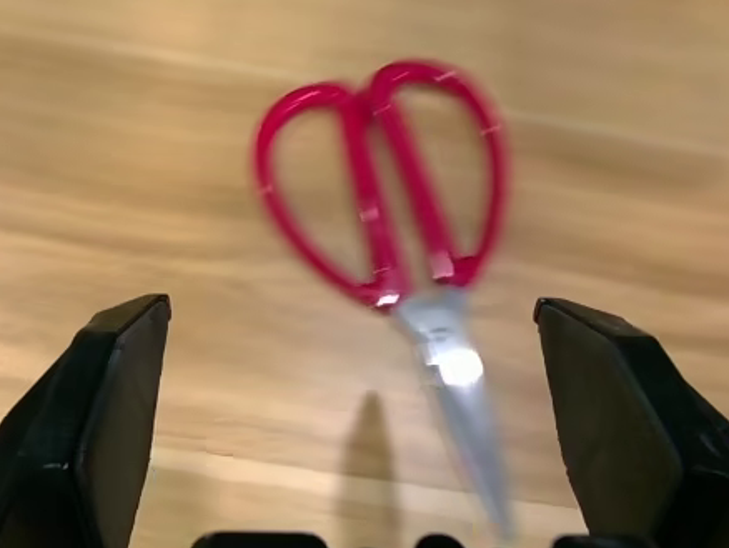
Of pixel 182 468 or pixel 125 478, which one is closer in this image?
pixel 125 478

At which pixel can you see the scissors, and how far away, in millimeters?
(393,215), 232 millimeters

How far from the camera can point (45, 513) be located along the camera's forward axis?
7.4 cm

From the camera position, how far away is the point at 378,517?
20.0 centimetres

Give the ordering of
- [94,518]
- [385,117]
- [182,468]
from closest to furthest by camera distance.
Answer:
[94,518], [182,468], [385,117]

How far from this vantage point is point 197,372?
20.6 cm

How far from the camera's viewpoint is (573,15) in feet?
0.874

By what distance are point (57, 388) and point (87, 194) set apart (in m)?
0.150

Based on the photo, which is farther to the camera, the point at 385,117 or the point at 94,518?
the point at 385,117

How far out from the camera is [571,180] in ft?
0.806

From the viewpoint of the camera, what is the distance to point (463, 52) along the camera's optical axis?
25.5cm

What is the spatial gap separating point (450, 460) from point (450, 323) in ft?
0.143

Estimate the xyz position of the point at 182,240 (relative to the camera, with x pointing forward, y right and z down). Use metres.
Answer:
(0.219, -0.062, -0.011)

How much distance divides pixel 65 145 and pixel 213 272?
7.1cm

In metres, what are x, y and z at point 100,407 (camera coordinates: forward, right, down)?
(0.084, -0.035, 0.018)

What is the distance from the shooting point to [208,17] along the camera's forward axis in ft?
0.807

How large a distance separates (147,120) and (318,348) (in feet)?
0.336

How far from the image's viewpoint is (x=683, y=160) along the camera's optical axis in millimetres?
254
